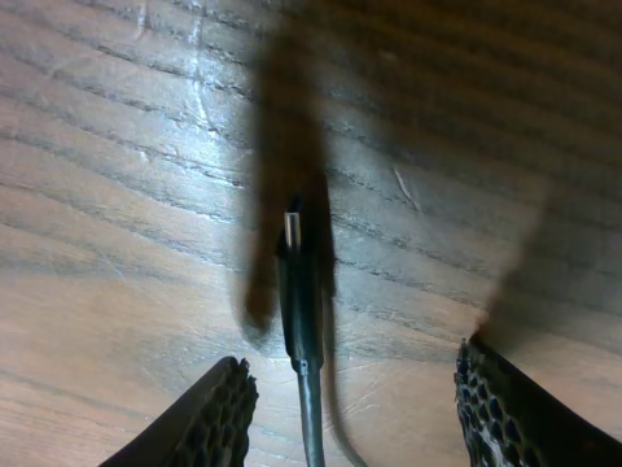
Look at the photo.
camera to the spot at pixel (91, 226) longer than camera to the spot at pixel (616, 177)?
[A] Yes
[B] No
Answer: [A]
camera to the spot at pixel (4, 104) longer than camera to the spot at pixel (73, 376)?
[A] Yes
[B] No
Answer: [B]
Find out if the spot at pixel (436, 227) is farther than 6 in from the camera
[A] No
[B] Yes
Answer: [A]
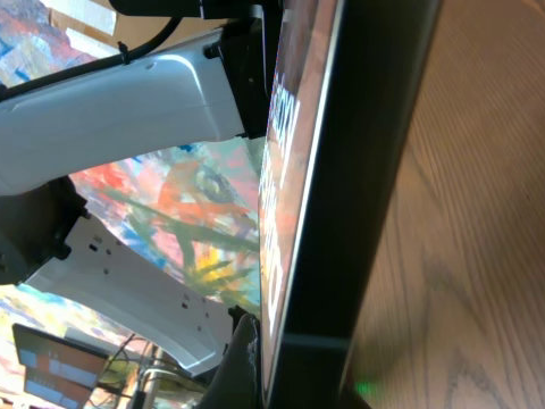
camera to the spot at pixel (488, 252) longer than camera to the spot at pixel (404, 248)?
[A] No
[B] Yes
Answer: [A]
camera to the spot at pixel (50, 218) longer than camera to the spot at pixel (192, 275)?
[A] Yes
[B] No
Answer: [B]
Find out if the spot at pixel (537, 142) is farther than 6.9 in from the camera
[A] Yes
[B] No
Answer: [A]
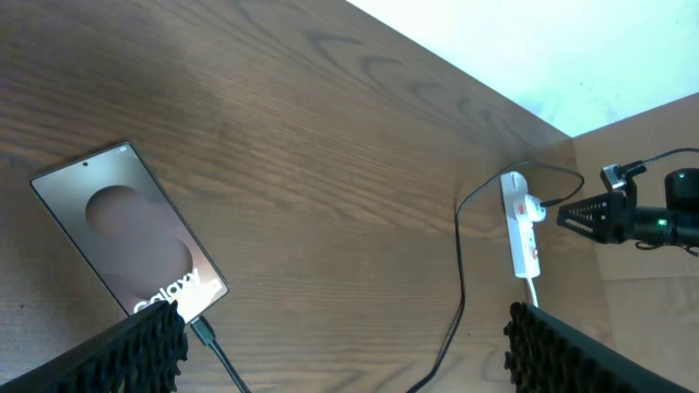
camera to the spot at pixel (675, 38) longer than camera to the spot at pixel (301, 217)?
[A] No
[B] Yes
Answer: [B]
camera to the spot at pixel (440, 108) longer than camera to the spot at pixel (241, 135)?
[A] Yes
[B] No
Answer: [A]
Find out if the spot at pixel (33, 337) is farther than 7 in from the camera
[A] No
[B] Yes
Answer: [B]
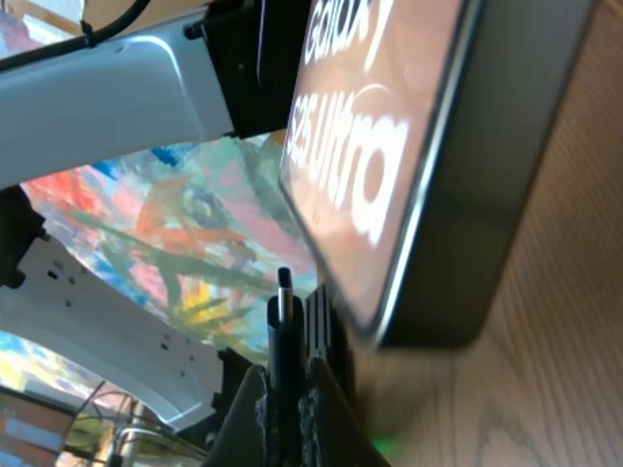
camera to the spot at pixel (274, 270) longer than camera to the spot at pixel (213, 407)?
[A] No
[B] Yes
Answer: [B]
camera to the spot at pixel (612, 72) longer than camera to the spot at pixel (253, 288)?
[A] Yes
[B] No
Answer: [B]
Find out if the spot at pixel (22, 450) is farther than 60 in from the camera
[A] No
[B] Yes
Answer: [B]
